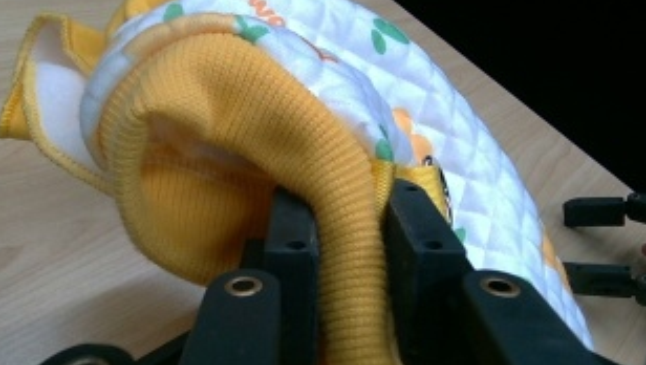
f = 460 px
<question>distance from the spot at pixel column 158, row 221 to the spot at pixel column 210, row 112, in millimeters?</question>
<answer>Approx. 27 millimeters.</answer>
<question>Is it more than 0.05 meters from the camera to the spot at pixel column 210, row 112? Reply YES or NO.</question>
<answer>YES.</answer>
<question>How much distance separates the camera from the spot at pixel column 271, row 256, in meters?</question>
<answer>Approx. 0.072 meters.</answer>
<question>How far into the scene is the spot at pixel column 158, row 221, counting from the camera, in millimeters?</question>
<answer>Approx. 93 millimeters.</answer>
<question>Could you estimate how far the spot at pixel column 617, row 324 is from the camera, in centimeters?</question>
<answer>Approx. 31.6 centimeters.</answer>
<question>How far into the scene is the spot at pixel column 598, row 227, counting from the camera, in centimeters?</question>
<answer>Approx. 38.3 centimeters.</answer>
